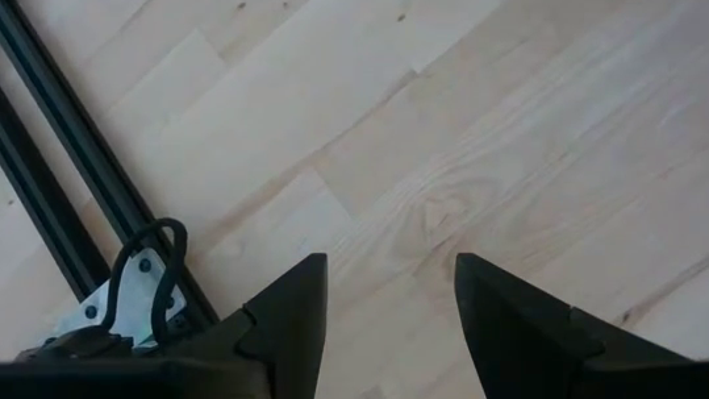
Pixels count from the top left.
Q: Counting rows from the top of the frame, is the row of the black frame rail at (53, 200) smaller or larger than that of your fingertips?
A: smaller
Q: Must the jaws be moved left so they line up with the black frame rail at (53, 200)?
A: yep
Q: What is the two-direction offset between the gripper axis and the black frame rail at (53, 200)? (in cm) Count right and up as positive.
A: -23.9, -5.2
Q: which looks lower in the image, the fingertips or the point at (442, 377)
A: the point at (442, 377)
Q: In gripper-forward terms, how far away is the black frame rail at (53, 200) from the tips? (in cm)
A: 20.2
